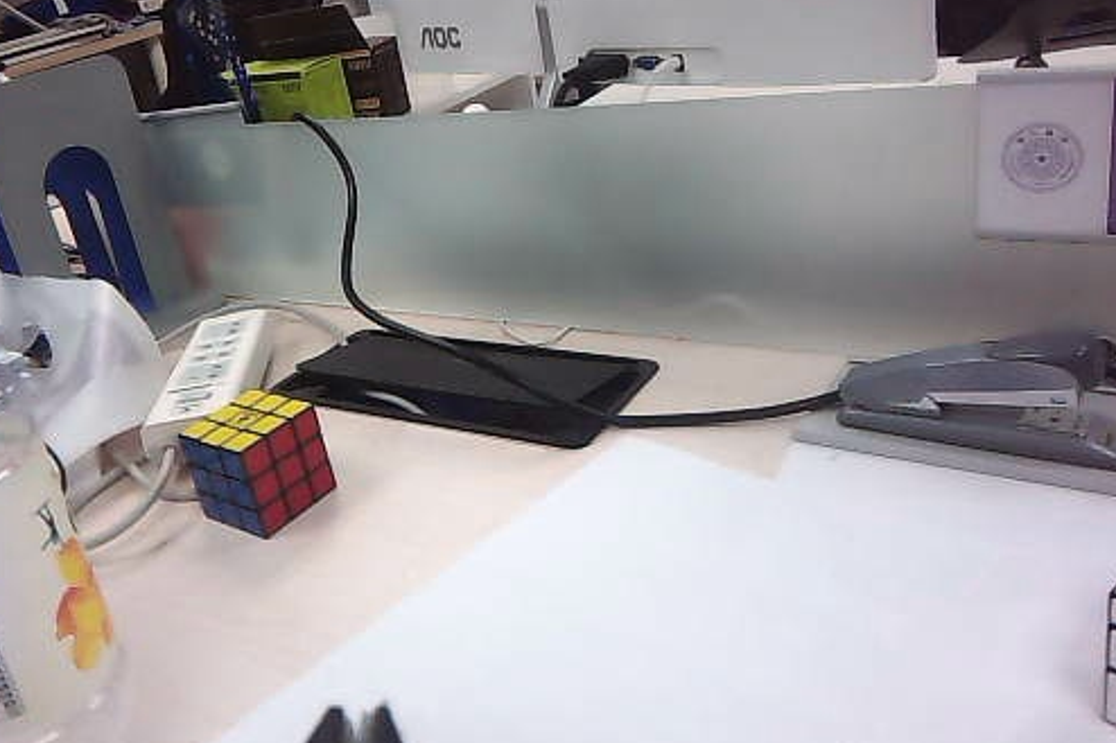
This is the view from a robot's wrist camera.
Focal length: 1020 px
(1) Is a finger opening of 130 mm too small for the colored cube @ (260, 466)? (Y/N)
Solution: N
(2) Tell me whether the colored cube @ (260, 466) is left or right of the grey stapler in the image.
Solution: left
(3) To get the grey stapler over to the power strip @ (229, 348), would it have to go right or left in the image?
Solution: left
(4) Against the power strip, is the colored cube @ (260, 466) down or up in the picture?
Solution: down
